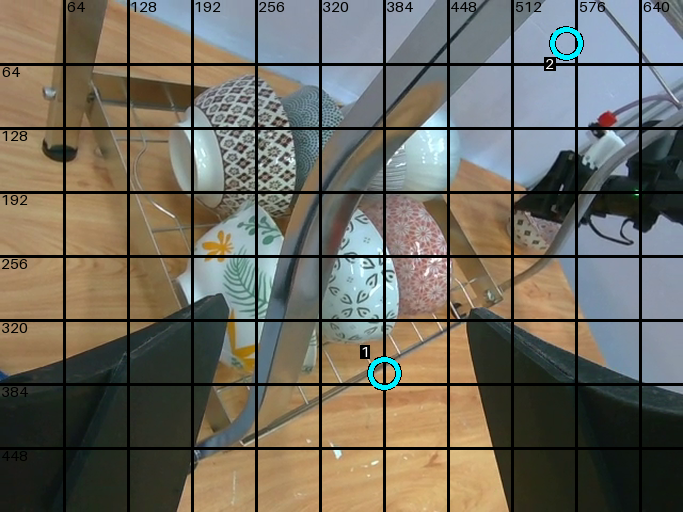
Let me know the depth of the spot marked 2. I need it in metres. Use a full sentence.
The range from the camera to the spot marked 2 is 0.647 metres.
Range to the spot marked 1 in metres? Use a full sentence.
The camera is separated from the spot marked 1 by 0.430 metres.
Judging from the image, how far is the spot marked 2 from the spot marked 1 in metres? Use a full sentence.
The distance separating the spot marked 2 and the spot marked 1 is roughly 0.592 metres.
